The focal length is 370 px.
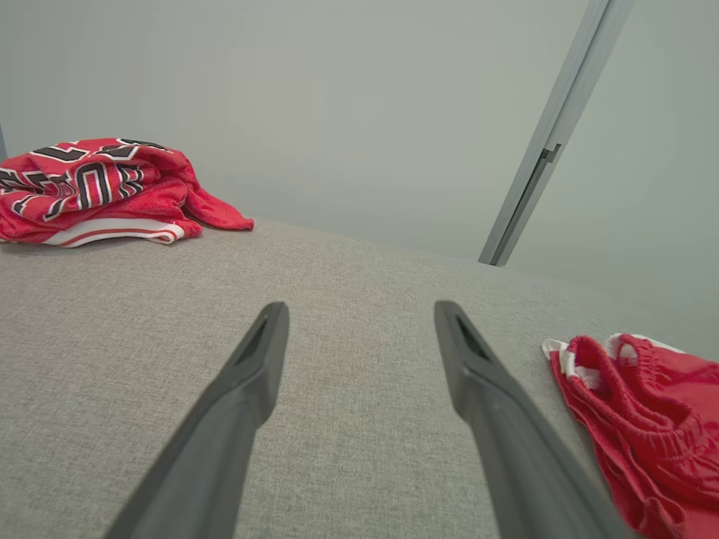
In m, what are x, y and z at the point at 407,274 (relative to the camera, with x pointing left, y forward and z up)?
(-0.049, 0.374, -0.006)

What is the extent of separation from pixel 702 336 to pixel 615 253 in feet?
1.204

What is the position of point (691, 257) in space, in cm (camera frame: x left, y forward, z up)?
(-68.6, 72.8, 2.3)

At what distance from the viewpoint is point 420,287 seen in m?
0.354

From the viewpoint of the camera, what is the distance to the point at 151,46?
0.581 meters

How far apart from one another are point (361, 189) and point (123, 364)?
538 mm

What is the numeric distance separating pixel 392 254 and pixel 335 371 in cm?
20.2

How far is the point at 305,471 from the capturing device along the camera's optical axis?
18.3cm

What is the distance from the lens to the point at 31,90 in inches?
24.35

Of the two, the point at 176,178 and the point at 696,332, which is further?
the point at 696,332

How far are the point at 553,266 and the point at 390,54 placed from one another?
0.528 m

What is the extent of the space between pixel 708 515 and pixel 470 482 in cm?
12.6

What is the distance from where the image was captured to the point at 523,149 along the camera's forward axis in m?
0.644

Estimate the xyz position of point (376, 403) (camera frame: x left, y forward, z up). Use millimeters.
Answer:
(-10, 224, -80)

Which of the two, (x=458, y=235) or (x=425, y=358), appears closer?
(x=425, y=358)

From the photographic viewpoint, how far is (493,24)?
0.551 m

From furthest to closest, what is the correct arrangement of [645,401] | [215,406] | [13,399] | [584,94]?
[584,94] > [645,401] > [13,399] > [215,406]

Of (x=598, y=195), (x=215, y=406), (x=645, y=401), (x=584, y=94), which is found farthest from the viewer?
(x=598, y=195)

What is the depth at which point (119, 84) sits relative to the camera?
2.005 ft

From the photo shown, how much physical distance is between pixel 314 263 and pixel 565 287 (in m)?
0.308

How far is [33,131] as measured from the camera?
2.151 ft

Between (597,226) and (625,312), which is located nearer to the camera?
(625,312)

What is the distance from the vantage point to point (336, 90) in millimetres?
609
